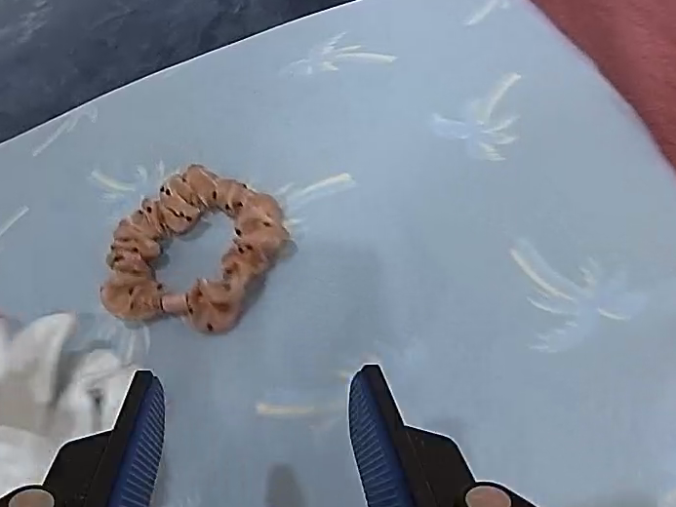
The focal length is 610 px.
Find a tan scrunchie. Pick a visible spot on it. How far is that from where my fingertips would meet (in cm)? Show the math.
Where the fingertips would meet: at (261, 411), depth ≈ 12.9 cm
Tan scrunchie: at (189, 193), depth ≈ 25.0 cm
Ahead = object depth - fingertip depth = 25.0 - 12.9 = 12.1 cm
Right of the fingertips ≈ -2.9 cm
Down from the fingertips ≈ -5.8 cm
Total distance = √(ahead² + right² + down²) = √(12.1² + (-2.9)² + (-5.8)²) = 13.7 cm
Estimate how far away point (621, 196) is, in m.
0.196
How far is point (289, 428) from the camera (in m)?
0.193
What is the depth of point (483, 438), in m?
0.168
